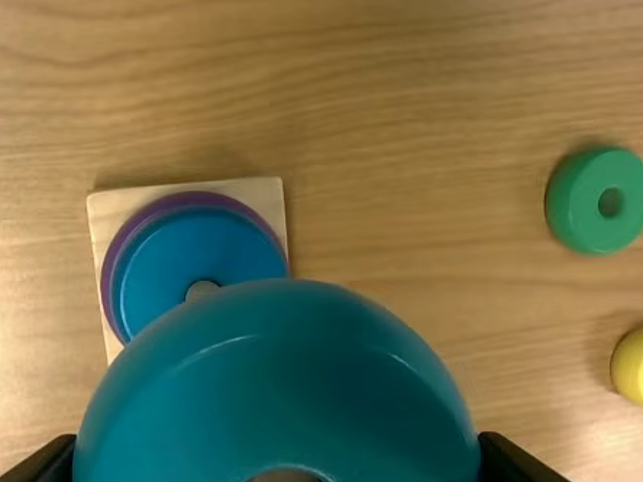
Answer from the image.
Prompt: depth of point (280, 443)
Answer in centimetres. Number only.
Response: 7.5

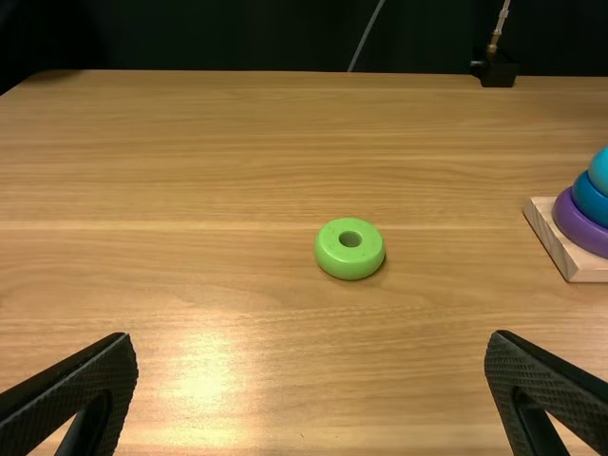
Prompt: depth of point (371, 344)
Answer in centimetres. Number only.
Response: 23.3

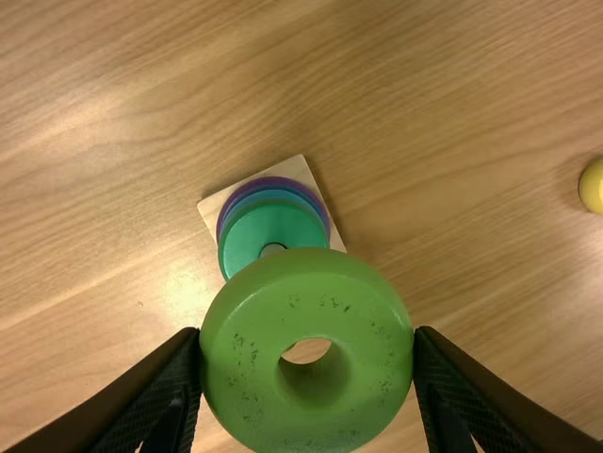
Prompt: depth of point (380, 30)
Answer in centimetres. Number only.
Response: 27.2

